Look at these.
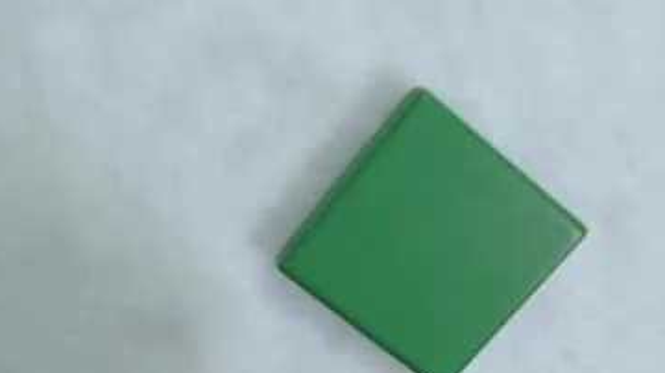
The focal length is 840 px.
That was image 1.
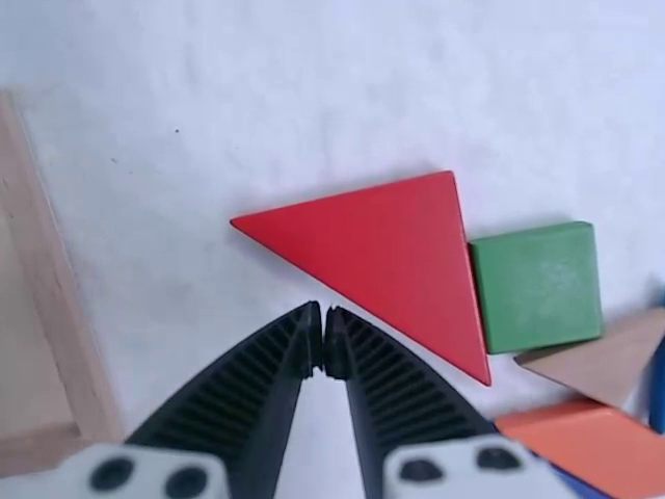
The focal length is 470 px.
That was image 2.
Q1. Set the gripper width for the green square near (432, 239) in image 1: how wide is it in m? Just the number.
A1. 0.037

